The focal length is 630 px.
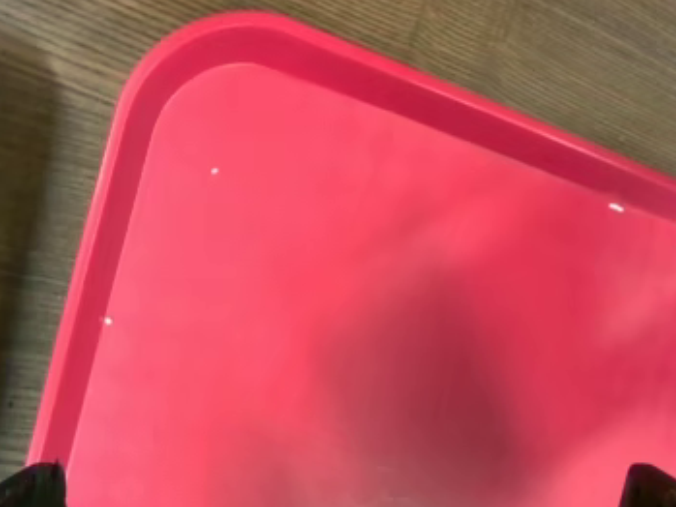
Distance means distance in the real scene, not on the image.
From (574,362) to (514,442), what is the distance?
48mm

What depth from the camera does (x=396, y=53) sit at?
24.8cm

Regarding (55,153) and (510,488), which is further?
(510,488)

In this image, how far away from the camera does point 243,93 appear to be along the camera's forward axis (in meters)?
0.226

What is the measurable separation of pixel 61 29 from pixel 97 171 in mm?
46

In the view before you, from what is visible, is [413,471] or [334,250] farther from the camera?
[413,471]

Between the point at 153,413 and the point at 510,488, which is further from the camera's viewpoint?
the point at 510,488

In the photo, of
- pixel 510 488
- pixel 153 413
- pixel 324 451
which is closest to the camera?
pixel 153 413

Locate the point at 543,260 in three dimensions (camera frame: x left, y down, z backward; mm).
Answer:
(-93, 3, -283)

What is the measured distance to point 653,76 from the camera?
29.5 cm

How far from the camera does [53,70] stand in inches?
8.17

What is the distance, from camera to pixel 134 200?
0.718ft

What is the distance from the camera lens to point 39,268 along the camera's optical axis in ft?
0.701

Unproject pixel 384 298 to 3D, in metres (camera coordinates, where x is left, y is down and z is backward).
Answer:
(-0.019, 0.019, -0.258)

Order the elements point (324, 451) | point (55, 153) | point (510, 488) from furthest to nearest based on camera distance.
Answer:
1. point (510, 488)
2. point (324, 451)
3. point (55, 153)

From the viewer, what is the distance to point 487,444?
28.7 cm

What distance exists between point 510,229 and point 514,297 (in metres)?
0.031

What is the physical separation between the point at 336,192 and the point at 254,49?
2.36 inches

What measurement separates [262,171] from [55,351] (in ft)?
0.308

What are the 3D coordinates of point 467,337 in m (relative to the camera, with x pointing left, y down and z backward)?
(-0.057, 0.037, -0.275)

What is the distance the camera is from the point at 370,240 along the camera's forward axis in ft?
0.828

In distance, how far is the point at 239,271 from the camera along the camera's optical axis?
23.5 cm

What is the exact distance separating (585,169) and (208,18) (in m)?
0.171
